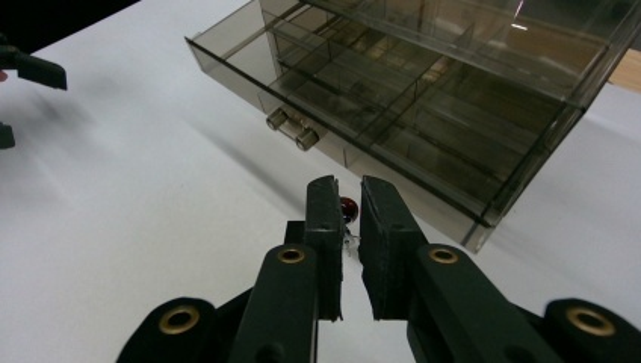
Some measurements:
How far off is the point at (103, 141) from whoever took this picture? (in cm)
32.3 centimeters
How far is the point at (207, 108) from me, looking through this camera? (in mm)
336 millimeters
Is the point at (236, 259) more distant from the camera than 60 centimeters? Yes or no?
No
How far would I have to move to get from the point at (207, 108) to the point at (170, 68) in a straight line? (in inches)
3.8 inches
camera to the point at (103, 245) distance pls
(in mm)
254 millimeters
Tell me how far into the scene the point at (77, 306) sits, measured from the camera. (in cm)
22.8 centimeters
